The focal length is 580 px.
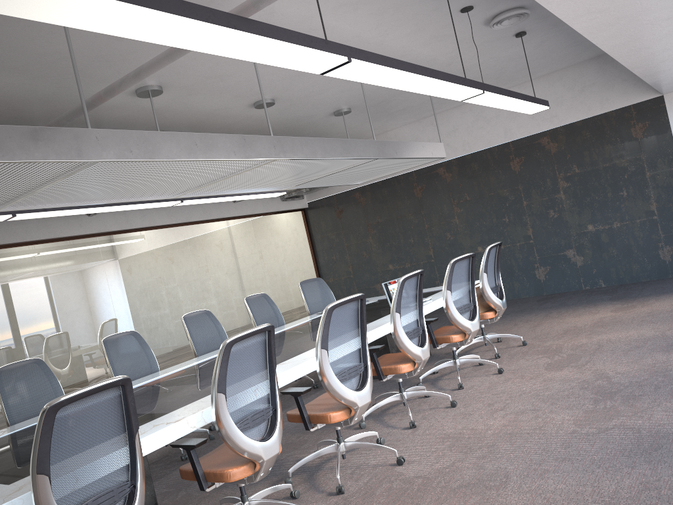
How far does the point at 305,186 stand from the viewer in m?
7.18

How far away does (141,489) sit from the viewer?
257cm

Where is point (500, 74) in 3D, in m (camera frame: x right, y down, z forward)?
(2.31, -2.50, 8.21)

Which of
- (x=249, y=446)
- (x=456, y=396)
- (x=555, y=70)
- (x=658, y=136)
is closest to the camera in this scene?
(x=249, y=446)

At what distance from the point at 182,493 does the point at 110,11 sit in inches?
135

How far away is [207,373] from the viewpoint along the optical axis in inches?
181

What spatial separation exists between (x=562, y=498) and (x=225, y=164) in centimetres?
320

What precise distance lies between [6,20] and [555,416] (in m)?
4.46

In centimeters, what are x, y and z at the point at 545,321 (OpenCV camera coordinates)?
(263, 86, 733)

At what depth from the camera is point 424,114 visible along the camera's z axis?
32.2ft

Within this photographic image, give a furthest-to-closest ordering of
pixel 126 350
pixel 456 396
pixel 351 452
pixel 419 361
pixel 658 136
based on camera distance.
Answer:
pixel 658 136 > pixel 126 350 > pixel 456 396 > pixel 419 361 > pixel 351 452

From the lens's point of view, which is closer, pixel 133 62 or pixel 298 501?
pixel 298 501

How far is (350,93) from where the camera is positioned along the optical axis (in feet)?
24.1

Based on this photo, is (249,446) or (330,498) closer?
(249,446)

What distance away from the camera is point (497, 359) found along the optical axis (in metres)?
5.99

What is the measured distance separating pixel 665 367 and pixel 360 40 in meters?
3.85

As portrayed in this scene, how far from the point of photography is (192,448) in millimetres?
3136

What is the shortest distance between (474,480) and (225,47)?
105 inches

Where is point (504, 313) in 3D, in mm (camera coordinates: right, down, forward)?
(2457, 899, 8530)

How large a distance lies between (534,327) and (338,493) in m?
4.30

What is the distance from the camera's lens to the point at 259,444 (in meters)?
3.12

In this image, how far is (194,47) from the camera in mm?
2489

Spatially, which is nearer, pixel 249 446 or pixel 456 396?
pixel 249 446
